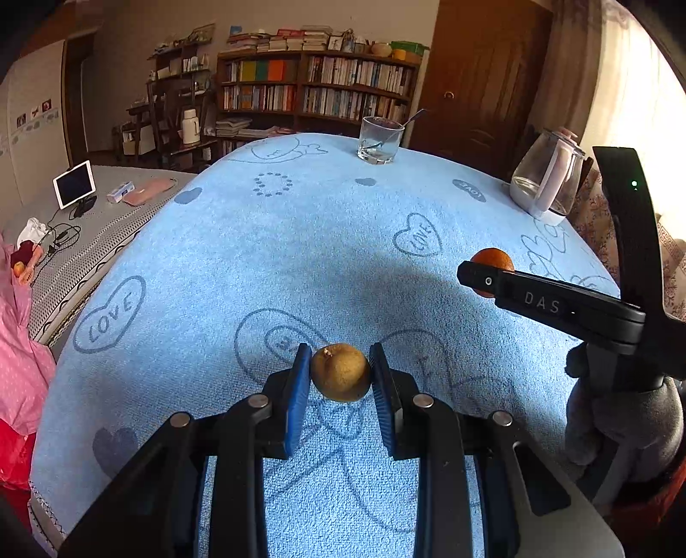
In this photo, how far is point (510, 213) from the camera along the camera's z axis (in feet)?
1.264

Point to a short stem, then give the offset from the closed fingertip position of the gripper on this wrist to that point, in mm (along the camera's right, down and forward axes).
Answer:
(328, 352), offset (-5, -5, -21)

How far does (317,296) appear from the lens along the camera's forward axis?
0.201 m

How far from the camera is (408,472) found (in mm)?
116

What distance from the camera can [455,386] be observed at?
0.531ft

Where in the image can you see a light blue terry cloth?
(300,241)

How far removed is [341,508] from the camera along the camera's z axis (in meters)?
0.099

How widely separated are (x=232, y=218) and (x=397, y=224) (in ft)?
0.588

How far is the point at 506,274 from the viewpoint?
0.120 metres

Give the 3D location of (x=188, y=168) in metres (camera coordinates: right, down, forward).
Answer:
(-1.175, -0.880, 1.654)

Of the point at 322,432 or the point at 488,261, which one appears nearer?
the point at 322,432

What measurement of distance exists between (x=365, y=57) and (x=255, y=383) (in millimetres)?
1976

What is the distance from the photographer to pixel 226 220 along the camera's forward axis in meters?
0.242

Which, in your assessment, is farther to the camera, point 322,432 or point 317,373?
point 322,432

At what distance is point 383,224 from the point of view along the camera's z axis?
0.935ft

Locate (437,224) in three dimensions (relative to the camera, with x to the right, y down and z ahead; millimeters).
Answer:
(119, -73, 306)

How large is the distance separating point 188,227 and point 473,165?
83.19 inches

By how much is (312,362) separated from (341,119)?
6.518 ft

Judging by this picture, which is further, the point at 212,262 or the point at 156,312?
the point at 212,262
